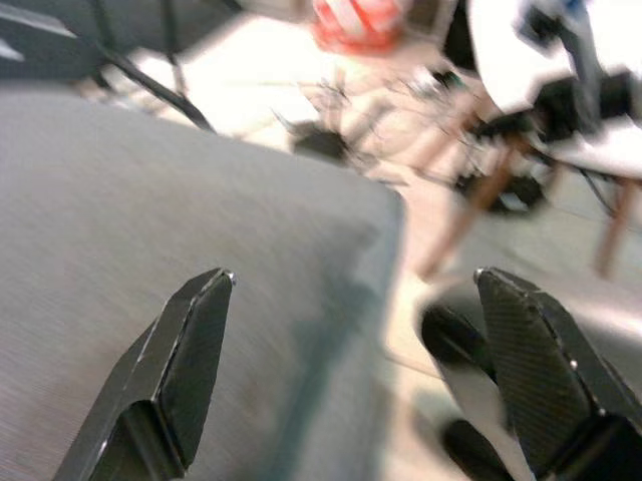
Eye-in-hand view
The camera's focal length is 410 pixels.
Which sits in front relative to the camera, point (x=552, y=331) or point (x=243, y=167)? point (x=552, y=331)
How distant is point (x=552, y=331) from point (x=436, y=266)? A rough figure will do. Best guess: 77 cm.
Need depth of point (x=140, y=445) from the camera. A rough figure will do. 7 cm from the camera.
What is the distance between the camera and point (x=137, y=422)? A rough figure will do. About 7 cm from the camera.
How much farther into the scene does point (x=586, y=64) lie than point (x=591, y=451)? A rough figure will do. 27 cm behind.
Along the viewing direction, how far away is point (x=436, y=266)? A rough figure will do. Estimated at 83 cm.
